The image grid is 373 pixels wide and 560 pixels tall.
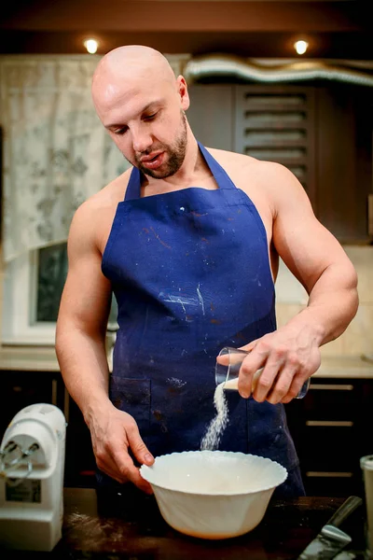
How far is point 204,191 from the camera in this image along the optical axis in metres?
1.55

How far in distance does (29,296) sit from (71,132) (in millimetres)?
1082

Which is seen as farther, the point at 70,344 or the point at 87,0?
the point at 87,0

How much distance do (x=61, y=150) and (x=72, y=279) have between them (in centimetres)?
218

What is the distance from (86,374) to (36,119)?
258 centimetres

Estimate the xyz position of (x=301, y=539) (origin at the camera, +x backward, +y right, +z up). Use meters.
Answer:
(-0.96, 0.19, -0.42)

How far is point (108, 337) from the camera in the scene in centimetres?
332

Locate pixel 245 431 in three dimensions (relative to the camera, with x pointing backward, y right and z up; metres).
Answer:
(-1.41, 0.14, -0.37)

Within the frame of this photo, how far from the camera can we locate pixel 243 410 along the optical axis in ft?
4.66

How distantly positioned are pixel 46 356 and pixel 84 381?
6.96ft

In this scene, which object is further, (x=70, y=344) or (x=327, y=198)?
(x=327, y=198)

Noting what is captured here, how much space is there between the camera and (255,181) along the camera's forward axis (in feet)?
5.30

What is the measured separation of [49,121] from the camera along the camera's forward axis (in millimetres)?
3615

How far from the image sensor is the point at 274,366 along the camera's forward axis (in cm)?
102

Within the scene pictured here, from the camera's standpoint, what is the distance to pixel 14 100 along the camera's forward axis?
3.64 m

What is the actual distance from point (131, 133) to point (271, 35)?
87.0 inches

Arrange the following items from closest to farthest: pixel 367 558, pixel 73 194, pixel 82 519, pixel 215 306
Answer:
pixel 367 558, pixel 82 519, pixel 215 306, pixel 73 194

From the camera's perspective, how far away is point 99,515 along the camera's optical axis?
41.7 inches

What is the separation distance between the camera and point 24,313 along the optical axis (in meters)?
3.79

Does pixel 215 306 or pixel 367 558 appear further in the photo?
pixel 215 306

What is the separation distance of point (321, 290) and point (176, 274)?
36 centimetres

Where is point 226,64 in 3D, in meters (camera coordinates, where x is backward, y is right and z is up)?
(-3.37, 0.23, 1.24)

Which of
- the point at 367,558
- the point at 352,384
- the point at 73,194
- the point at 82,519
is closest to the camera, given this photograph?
the point at 367,558
